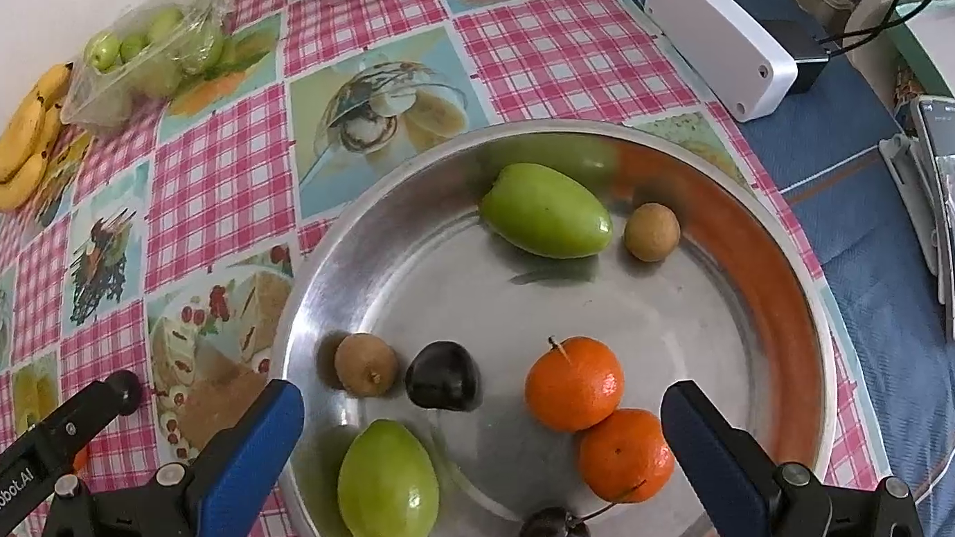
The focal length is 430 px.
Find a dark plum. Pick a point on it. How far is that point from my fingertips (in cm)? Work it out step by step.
Where the fingertips would meet: pixel (482, 379), depth ≈ 12.9 cm
Dark plum: pixel (444, 376), depth ≈ 15.5 cm
Ahead = object depth - fingertip depth = 15.5 - 12.9 = 2.6 cm
Right of the fingertips ≈ -1.4 cm
Down from the fingertips ≈ 0.6 cm
Distance = √(ahead² + right² + down²) = √(2.6² + (-1.4)² + 0.6²) = 3.0 cm
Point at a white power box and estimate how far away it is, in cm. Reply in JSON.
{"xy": [721, 40], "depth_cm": 19.3}
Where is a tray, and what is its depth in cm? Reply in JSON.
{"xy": [780, 230], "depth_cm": 14.9}
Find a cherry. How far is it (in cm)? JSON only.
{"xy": [552, 536], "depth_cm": 13.0}
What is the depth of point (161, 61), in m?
0.238
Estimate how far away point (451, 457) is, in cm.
16.3
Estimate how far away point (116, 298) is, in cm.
20.8
